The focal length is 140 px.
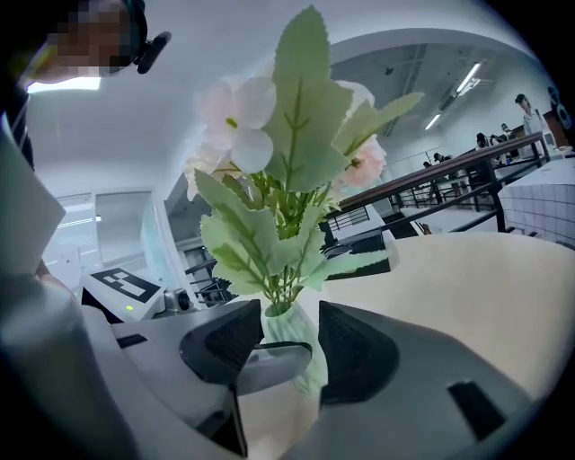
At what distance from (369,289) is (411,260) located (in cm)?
15.3

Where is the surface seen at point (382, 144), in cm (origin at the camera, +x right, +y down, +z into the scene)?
(344.5, -319.9, 386.0)

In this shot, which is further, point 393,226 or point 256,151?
point 393,226

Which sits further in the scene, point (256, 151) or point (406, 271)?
point (406, 271)

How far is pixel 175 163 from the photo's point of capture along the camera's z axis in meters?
1.474

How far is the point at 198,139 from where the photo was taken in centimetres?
119.0

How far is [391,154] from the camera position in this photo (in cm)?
381.0

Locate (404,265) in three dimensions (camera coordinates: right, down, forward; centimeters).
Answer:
(30.5, 8.8, 28.5)

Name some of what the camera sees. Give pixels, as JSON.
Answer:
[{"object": "upright flower stems", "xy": [282, 290]}]

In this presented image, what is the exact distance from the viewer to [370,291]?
0.865ft

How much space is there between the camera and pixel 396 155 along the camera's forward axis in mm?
3724

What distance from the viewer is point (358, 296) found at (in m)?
0.266

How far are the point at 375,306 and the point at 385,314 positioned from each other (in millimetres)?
30

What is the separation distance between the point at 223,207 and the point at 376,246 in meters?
0.358

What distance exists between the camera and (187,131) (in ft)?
4.225

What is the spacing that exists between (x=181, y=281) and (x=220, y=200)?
222.1cm

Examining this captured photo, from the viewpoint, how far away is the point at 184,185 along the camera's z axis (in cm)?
160.9
